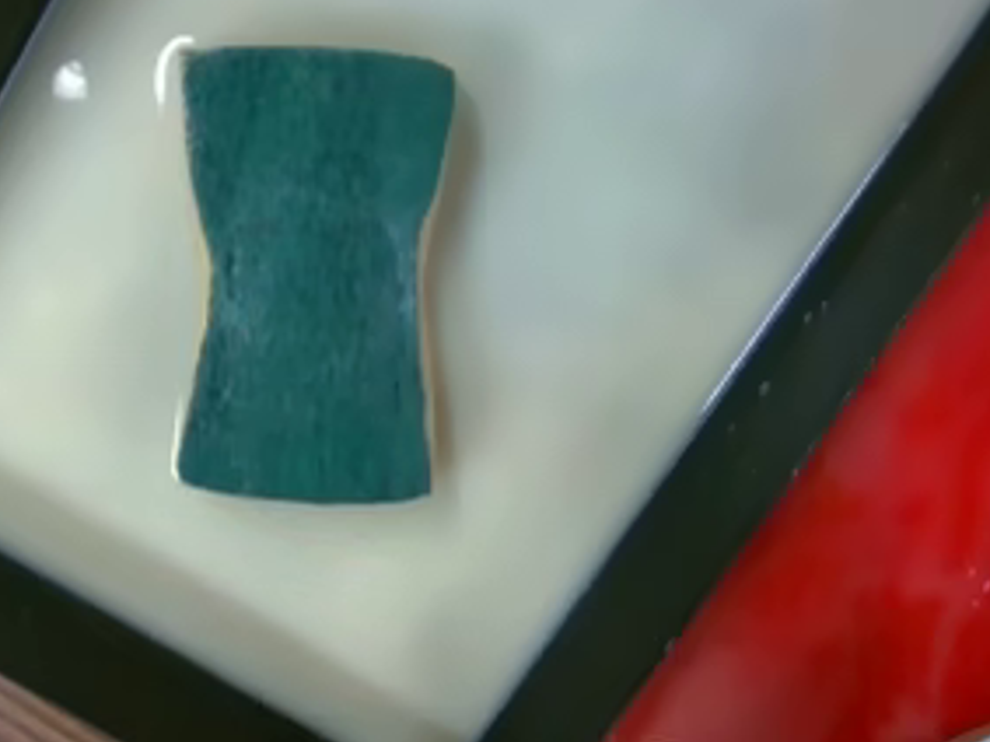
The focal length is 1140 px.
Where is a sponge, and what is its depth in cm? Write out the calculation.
Pixel: (316, 120)
Endpoints: (310, 502), (319, 50)
Apparent size = √((319 - 310)² + (502 - 50)²) = 452 px
Real size ≈ 8.8 cm
Distance from the camera = focal length · real size / apparent size = 1140 · 8.8 / 452 = 22.2 cm
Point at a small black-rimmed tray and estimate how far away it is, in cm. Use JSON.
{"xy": [767, 22], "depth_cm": 24.4}
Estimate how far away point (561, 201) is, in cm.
25.1
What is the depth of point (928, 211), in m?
0.228
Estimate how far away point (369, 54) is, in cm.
21.8
